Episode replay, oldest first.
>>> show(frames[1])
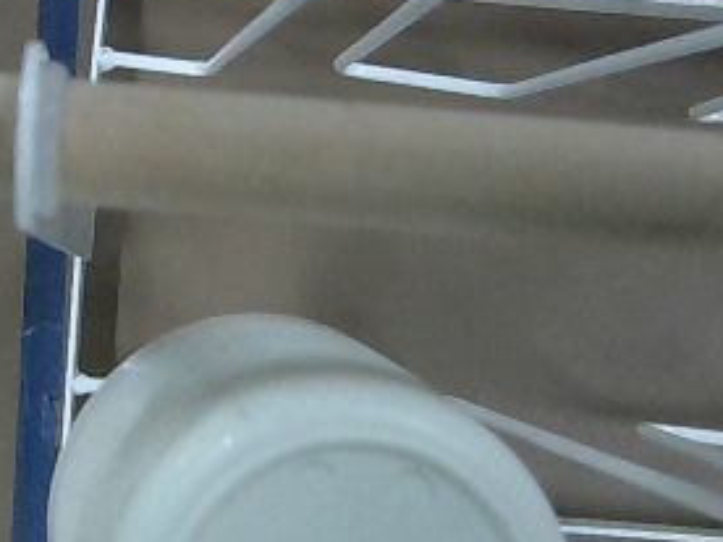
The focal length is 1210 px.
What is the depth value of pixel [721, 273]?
Depth: 31.4 cm.

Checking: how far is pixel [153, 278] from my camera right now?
29.1 cm from the camera.

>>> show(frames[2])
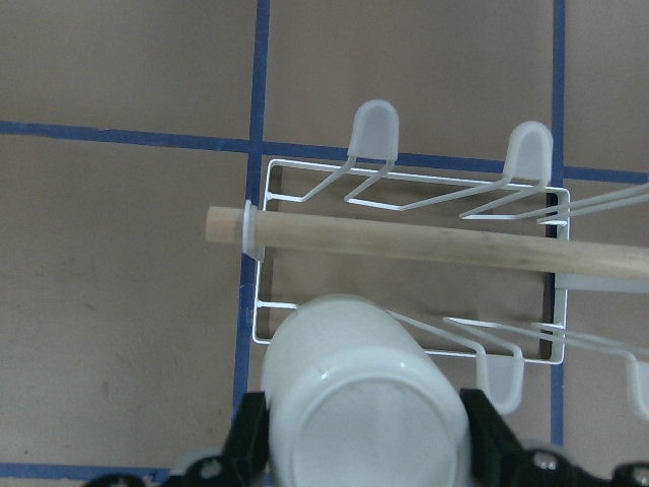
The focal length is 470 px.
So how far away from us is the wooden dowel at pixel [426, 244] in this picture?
Approximately 17.6 cm.

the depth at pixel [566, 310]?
It's roughly 35.6 cm from the lens.

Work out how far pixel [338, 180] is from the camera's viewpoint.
Depth: 35.0 cm.

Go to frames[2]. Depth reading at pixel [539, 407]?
Close to 35.0 cm.

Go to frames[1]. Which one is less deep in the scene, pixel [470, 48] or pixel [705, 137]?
Closer: pixel [705, 137]

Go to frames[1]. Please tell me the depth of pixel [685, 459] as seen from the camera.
Looks like 31.1 cm.

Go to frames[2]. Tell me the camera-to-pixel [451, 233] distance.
The camera is 17.8 cm from pixel [451, 233].

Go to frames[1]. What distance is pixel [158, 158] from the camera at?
About 12.1 cm.

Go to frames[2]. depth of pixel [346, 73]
About 35.7 cm.

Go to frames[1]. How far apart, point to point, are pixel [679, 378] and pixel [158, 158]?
Around 21.7 cm, point to point.

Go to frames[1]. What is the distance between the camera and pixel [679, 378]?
The depth is 31.2 cm.

